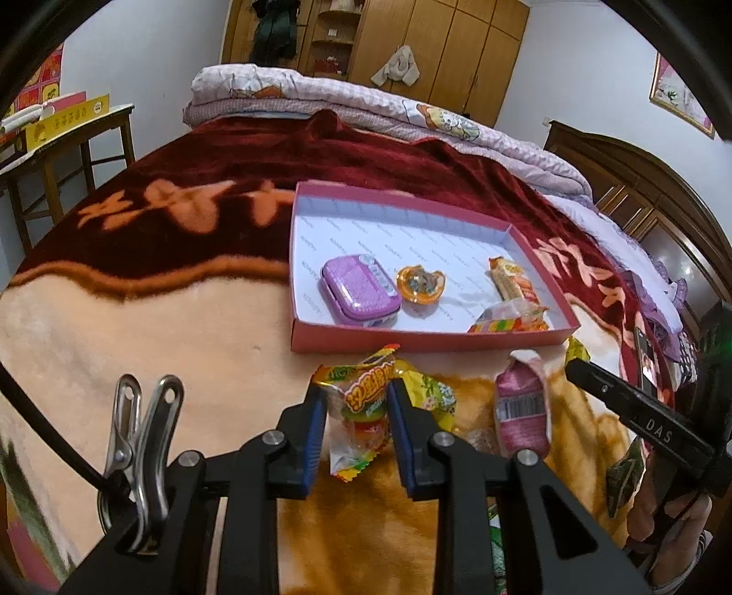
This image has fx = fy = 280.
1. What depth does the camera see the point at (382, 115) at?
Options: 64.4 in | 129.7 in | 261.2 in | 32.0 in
32.0 in
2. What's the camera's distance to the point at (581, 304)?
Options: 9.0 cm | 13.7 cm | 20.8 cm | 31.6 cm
31.6 cm
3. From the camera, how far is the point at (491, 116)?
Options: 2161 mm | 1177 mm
2161 mm
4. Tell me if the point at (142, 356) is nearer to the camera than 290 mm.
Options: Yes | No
Yes
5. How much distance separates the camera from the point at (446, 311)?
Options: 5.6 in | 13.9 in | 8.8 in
8.8 in
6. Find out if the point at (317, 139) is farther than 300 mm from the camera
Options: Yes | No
Yes
